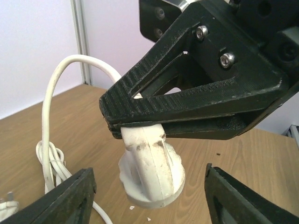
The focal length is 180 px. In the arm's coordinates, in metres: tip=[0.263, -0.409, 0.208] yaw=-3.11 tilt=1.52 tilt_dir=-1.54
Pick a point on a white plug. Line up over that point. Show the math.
White plug: pixel (152, 172)
Spot straight below the gripper: (150, 179)
Gap right in the picture: about 0.000 m
Gap up in the picture: about -0.010 m (as if seen from straight overhead; perspective puts the point's pixel above the landing spot)
Picture right, in the arm's axes = (cos(yaw), sin(yaw)) = (cos(-3.11), sin(-3.11)) = (-1.000, -0.032)
Picture up, in the arm's axes = (-sin(yaw), cos(yaw)) = (0.032, -1.000)
Move = gap right * picture right + gap up * picture up = 0.000 * (-1.000, -0.032) + (-0.010) * (0.032, -1.000) = (0.000, 0.010) m
Goal = tip + move = (0.263, -0.409) + (0.000, 0.010) = (0.263, -0.399) m
Length of the move = sqrt(0.000^2 + 0.010^2) = 0.010 m
Lined up before moving (within 0.02 m)? 0.010 < 0.02, so yes
